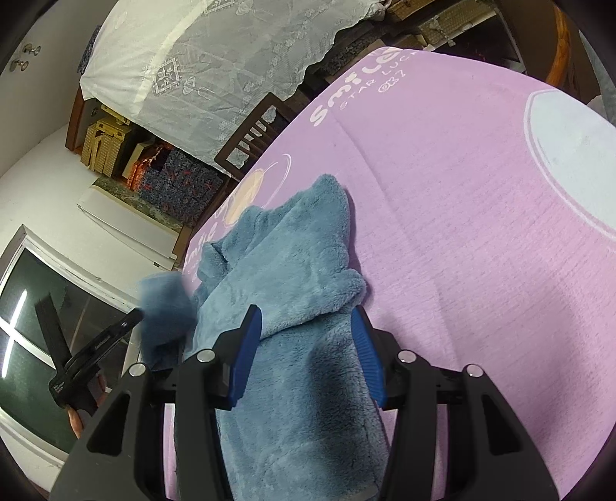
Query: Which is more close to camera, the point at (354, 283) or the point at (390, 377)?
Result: point at (390, 377)
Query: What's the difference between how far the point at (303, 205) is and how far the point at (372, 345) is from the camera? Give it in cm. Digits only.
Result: 14.9
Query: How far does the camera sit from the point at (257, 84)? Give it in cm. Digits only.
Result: 79.3
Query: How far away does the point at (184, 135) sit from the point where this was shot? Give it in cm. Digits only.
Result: 90.9
